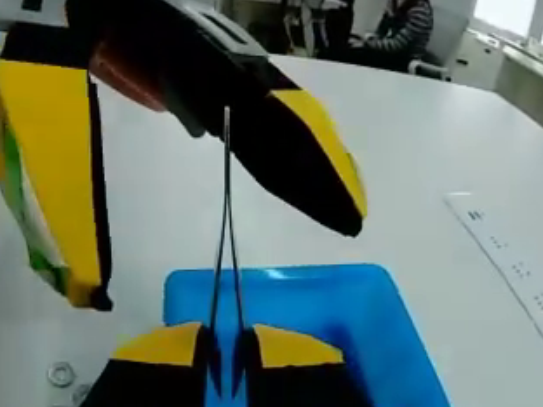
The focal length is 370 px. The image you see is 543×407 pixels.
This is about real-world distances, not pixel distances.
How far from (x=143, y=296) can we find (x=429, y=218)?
0.27 m

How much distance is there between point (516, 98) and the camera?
252.3 centimetres

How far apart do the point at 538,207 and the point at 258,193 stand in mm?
393

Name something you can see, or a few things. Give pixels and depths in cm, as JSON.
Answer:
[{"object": "container", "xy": [368, 329], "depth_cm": 20.2}]

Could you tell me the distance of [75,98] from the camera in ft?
0.24

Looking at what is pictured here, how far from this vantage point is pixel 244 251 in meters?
0.27

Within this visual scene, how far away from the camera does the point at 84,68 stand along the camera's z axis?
0.256 ft

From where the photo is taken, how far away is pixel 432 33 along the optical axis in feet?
6.20

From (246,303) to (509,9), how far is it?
19.609ft

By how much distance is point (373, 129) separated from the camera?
18.99 inches

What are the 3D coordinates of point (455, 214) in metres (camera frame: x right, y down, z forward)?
(0.197, 0.016, 0.359)

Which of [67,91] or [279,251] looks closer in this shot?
[67,91]

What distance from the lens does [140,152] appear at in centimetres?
33.3

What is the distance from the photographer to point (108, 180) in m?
0.29

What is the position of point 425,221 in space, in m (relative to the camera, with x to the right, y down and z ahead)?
(0.151, 0.021, 0.338)

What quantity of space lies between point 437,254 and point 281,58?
509 millimetres

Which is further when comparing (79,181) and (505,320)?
(505,320)

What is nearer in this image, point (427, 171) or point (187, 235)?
point (187, 235)
